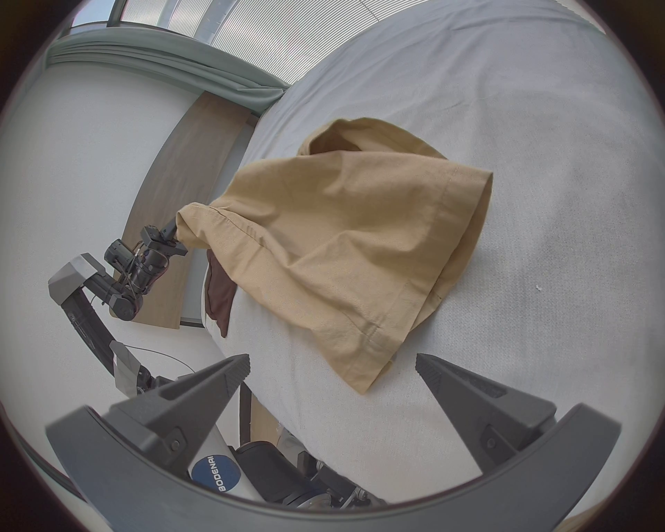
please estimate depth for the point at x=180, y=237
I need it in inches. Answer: Roughly 10 inches.
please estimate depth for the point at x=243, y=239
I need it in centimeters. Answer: About 24 centimeters.
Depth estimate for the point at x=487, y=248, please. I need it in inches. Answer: Looks like 4 inches.
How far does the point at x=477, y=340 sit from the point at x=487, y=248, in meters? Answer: Around 0.07 meters, point to point.
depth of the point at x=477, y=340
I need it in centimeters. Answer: 10 centimeters, roughly.
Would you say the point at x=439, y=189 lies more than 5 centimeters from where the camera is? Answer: Yes
